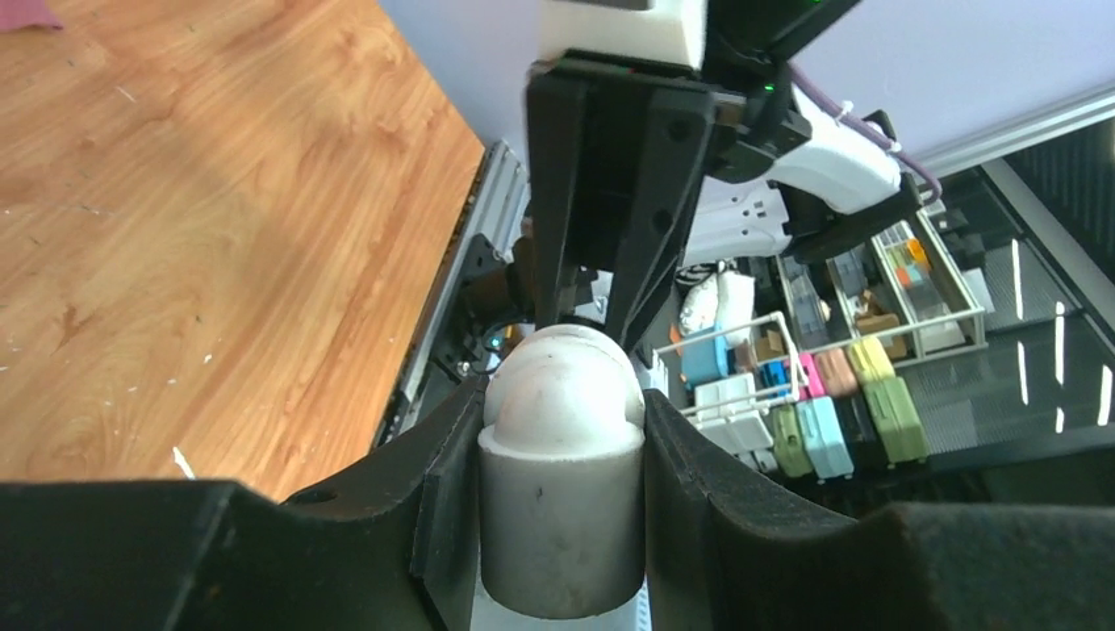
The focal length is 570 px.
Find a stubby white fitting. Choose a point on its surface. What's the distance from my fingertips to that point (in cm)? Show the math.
Where the fingertips would meet: pixel (565, 392), depth ~ 14.9 cm
Stubby white fitting: pixel (559, 441), depth ~ 11.0 cm
Forward = object depth - fingertip depth = 11.0 - 14.9 = -3.9 cm
Right of the fingertips ~ -0.1 cm
Down from the fingertips ~ 0.5 cm
Distance = sqrt(forward**2 + right**2 + down**2) = sqrt((-3.9)**2 + (-0.1)**2 + 0.5**2) = 3.9 cm
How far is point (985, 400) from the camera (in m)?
3.778
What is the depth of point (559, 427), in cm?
11.1
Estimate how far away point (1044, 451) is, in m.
3.405
